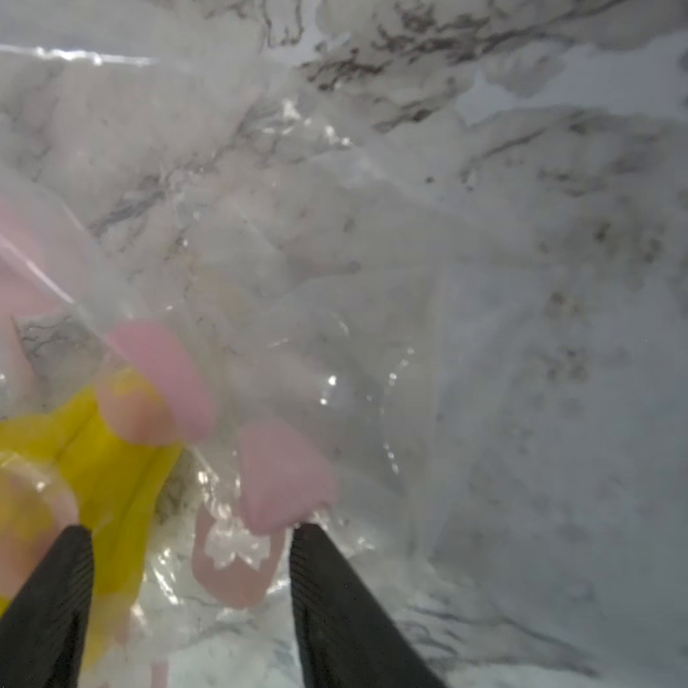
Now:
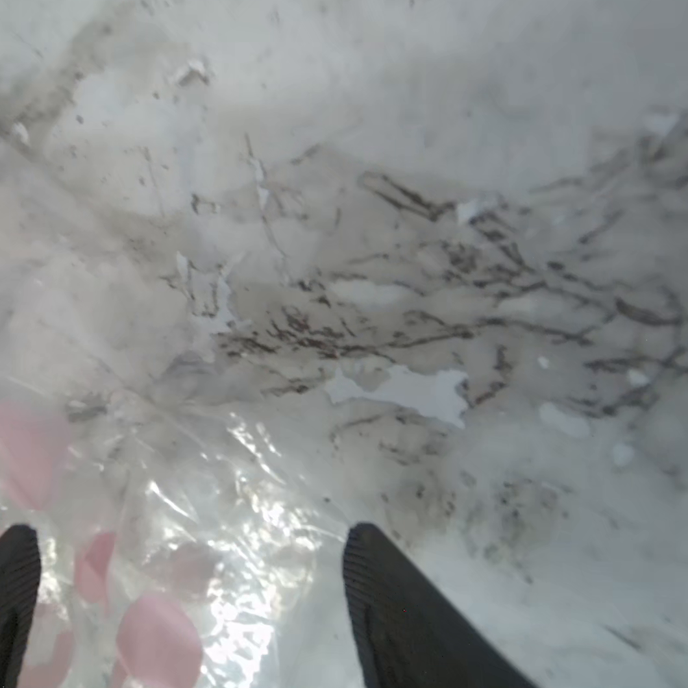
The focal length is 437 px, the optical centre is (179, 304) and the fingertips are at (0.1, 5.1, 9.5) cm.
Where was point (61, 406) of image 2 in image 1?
[115, 201]
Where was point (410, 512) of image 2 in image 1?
[583, 264]
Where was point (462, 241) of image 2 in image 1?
out of view
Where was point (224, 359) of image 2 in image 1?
[313, 96]
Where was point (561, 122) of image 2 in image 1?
out of view
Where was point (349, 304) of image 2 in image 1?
out of view
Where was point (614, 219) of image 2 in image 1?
out of view
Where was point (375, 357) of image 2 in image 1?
[539, 42]
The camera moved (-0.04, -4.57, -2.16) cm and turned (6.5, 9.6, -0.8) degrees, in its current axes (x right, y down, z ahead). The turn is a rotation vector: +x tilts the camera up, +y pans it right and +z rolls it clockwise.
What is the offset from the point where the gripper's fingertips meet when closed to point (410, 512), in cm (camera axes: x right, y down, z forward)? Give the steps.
Match in image 1: (583, 264)
Lens distortion: small, but non-square pixels can throw off triangulation
Depth by eye ≈ 11.1 cm
Right of the camera ≈ 5.9 cm
Down from the camera ≈ 4.9 cm
From the fingertips = (right, down, depth) − fingertips = (5.9, 4.9, 11.1) − (0.1, 5.1, 9.5) = (5.8, -0.2, 1.6) cm
Between the fingers? no
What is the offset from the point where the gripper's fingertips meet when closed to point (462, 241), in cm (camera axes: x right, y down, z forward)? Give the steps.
Match in image 1: out of view, so can't triangulate
Depth by eye ≈ 10.5 cm
Right of the camera = (x − centre x) × depth / focal length = (462 − 179) × 10.5 / 437 = 6.8 cm
Down from the camera = (y − centre y) × depth / focal length = (241 − 304) × 10.5 / 437 = -1.5 cm
From the fingertips = (right, down, depth) − fingertips = (6.8, -1.5, 10.5) − (0.1, 5.1, 9.5) = (6.7, -6.6, 1.0) cm
Between the fingers? no
